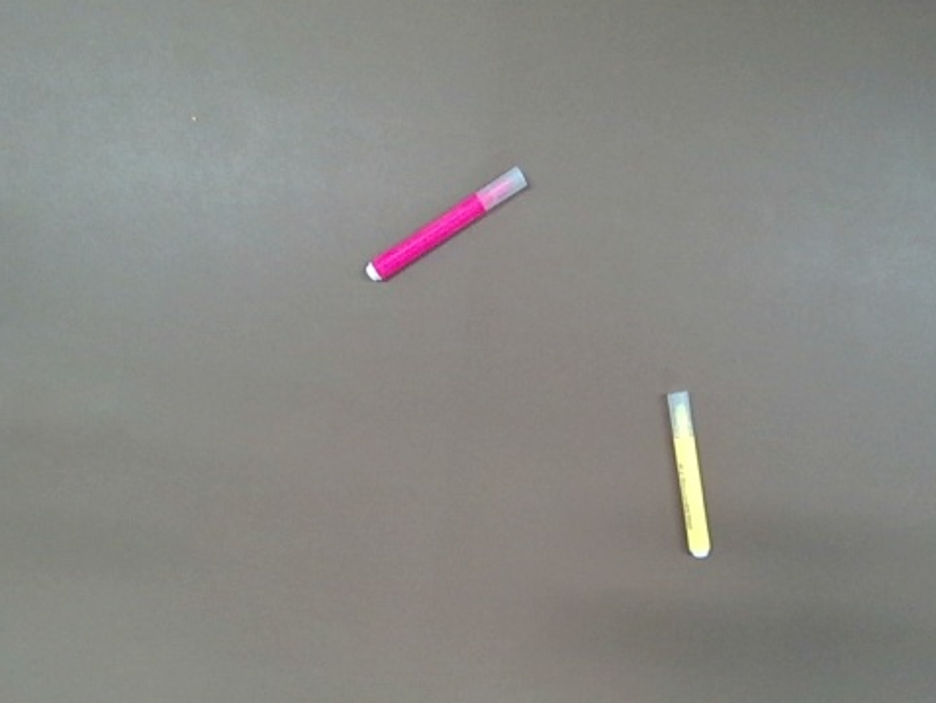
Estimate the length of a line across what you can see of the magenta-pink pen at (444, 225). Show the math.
Actual size ≈ 13.4 cm
Edges: (368, 276), (522, 174)
Size in pixels = √((522 - 368)² + (276 - 174)²) = 185 px
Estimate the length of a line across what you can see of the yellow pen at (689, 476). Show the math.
Actual size ≈ 13.4 cm
Edges: (677, 391), (701, 556)
Size in pixels = √((701 - 677)² + (556 - 391)²) = 167 px
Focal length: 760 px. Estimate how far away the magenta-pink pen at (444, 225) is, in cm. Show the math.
Depth = focal length × actual size / size in pixels = 760 × 13.4 / 185 = 55.0 cm
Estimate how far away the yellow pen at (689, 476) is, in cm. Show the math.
Depth = focal length × actual size / size in pixels = 760 × 13.4 / 167 = 61.0 cm
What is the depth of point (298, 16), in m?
0.536
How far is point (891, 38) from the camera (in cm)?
52.7
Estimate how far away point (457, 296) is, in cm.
57.2
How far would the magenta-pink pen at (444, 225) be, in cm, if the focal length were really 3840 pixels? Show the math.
Depth = focal length × actual size / size in pixels = 3840 × 13.4 / 185 = 278.1 cm
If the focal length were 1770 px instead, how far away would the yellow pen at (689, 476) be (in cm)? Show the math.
Depth = focal length × actual size / size in pixels = 1770 × 13.4 / 167 = 142.0 cm
